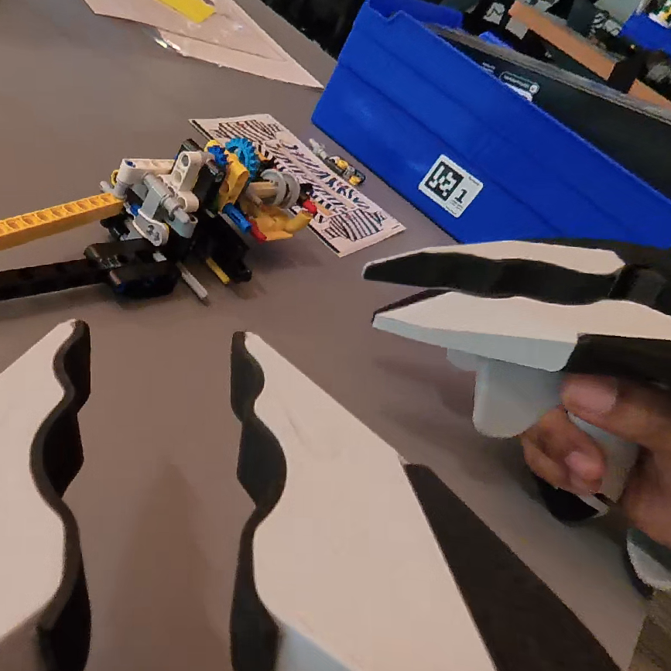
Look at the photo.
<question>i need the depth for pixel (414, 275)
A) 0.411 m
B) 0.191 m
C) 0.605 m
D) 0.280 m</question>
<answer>D</answer>
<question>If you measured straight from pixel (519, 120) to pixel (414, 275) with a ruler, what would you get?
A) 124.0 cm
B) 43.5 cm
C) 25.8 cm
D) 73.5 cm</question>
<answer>C</answer>
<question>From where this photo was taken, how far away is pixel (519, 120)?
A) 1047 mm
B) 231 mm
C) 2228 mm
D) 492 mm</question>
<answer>D</answer>
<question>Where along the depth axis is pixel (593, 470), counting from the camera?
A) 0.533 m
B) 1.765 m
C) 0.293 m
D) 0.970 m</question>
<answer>C</answer>
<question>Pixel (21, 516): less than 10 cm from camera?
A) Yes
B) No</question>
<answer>A</answer>
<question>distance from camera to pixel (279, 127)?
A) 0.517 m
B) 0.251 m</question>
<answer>A</answer>
